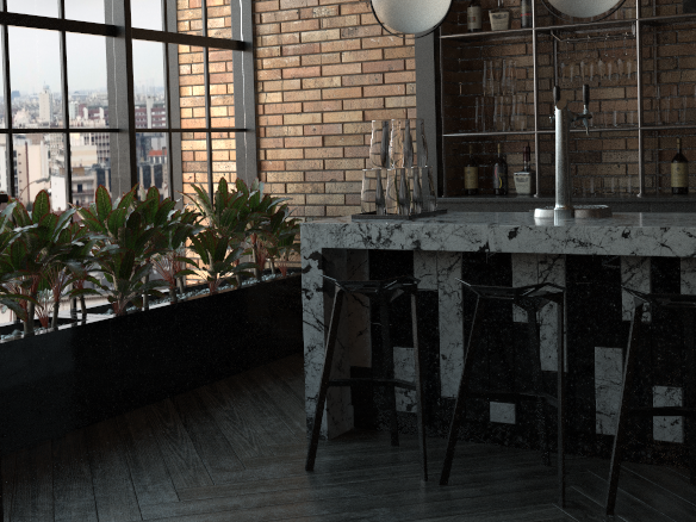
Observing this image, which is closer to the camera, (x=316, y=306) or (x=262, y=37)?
(x=316, y=306)

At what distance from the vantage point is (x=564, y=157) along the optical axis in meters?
4.15

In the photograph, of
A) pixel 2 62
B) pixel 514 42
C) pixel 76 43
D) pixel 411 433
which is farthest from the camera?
pixel 514 42

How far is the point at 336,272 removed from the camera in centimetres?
444

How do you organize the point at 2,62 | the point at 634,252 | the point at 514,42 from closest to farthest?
1. the point at 634,252
2. the point at 2,62
3. the point at 514,42

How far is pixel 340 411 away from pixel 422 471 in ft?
2.27

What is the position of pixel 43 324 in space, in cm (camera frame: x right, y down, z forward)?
(-139, 29, 480)

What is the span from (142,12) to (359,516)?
341 centimetres

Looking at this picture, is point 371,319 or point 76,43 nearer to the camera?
point 371,319

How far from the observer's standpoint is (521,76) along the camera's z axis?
6.16 m

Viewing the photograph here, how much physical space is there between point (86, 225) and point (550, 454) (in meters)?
2.22

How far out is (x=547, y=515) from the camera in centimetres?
350

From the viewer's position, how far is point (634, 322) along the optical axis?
11.7 ft

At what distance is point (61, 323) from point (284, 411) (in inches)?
43.6

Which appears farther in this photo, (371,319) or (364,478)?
(371,319)

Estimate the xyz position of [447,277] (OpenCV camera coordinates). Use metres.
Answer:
(0.40, 0.06, 4.29)

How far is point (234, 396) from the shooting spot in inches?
206

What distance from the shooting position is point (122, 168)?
5679mm

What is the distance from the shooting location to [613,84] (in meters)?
6.01

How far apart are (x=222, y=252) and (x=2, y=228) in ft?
4.82

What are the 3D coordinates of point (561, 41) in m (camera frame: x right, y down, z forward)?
(1.18, -1.21, 5.81)

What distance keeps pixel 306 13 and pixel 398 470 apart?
339 cm

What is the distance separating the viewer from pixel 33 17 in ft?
16.7
